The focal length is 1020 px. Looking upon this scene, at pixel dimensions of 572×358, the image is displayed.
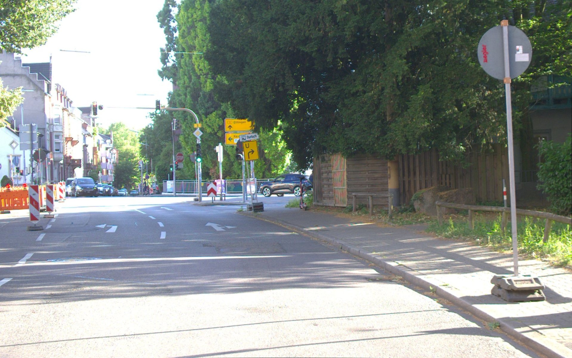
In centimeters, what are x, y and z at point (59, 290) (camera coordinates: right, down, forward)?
(-289, 148, 1315)

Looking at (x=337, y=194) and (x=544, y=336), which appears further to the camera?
(x=337, y=194)

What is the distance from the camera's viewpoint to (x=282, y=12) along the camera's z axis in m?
28.8

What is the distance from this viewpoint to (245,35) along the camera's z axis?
107 feet

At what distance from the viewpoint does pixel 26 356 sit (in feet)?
28.1

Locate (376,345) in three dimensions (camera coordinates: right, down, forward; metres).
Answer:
(0.77, 1.40, 8.47)

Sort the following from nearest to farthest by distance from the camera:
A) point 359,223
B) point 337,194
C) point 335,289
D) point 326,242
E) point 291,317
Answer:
point 291,317 < point 335,289 < point 326,242 < point 359,223 < point 337,194

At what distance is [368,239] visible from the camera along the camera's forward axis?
20.6 meters

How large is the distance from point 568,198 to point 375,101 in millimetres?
6327

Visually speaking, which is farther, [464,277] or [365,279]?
[365,279]

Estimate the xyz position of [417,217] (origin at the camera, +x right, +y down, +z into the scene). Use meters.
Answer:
(3.40, 1.05, 26.02)

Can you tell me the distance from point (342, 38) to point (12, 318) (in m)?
18.5

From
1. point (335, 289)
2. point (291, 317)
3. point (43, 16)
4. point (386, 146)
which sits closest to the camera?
point (291, 317)

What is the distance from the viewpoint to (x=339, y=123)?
38.0m

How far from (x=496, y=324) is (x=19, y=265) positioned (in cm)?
990

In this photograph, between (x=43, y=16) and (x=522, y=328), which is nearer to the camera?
(x=522, y=328)

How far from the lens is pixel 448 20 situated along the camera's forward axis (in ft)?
93.1

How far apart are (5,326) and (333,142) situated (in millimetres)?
23750

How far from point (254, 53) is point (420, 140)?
470 inches

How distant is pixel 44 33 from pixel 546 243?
2880 centimetres

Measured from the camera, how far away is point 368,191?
30.8 metres

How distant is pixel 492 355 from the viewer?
310 inches

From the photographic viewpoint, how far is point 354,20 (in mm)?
27197
